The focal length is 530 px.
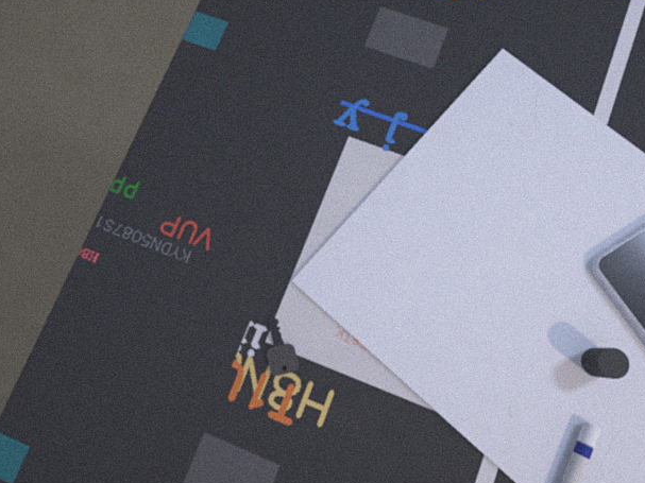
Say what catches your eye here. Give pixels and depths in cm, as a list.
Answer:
- cap [605,363]: 36.6 cm
- key [281,352]: 40.1 cm

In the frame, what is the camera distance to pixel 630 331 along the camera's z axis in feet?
1.30

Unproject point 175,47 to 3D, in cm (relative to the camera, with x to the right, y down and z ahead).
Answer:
(-32.4, -43.0, 117.3)

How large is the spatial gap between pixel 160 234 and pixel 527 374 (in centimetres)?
30.1

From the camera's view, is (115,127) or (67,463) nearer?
(67,463)

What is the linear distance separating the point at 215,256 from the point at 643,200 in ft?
1.10

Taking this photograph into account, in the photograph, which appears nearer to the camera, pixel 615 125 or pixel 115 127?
pixel 615 125

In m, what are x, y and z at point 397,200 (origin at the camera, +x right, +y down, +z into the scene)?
(0.060, -0.033, 0.422)

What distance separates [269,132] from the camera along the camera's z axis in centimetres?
44.0

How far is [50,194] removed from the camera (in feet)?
3.66

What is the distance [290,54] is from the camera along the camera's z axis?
0.45 m

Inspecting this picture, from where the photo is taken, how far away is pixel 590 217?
0.41 metres

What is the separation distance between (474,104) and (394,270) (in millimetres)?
152

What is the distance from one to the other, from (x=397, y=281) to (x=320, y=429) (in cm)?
12.4

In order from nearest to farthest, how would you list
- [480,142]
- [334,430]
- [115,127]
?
[334,430]
[480,142]
[115,127]

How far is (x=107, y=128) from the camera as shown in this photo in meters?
1.14

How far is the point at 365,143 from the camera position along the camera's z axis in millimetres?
435

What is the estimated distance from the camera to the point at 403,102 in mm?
441
